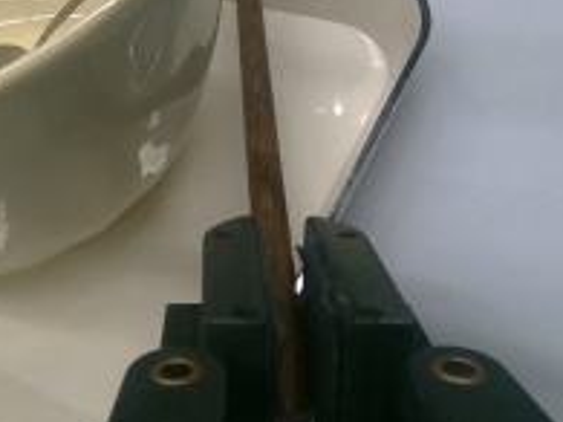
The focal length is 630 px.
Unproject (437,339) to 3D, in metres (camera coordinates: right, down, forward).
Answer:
(0.030, 0.025, 0.125)

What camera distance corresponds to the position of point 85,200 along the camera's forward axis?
0.353 feet

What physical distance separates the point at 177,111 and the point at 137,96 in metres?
0.020

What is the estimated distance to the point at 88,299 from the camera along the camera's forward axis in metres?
0.133

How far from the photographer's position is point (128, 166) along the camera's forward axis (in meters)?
0.111

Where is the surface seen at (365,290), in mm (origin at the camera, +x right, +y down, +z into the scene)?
(11, 10, 82)

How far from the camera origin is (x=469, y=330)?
0.126 meters

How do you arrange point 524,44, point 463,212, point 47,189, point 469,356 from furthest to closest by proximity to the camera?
point 524,44 → point 463,212 → point 47,189 → point 469,356

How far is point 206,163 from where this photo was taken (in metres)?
0.153

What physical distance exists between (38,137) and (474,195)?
0.097 metres

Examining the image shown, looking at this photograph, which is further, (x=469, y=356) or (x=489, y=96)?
(x=489, y=96)

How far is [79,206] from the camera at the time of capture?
107 millimetres

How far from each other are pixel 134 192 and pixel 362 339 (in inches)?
2.42

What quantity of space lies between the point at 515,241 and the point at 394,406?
0.073 metres

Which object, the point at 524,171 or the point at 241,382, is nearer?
the point at 241,382

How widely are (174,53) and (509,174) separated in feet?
0.274

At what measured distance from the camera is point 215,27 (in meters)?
0.124

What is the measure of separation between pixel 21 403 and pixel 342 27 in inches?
4.91

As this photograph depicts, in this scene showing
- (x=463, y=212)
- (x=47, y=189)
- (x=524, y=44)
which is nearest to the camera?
(x=47, y=189)

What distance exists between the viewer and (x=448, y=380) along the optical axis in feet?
0.226

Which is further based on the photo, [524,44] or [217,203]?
[524,44]

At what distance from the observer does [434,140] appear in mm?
155

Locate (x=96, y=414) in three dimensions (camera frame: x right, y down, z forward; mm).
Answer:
(-36, 40, 119)
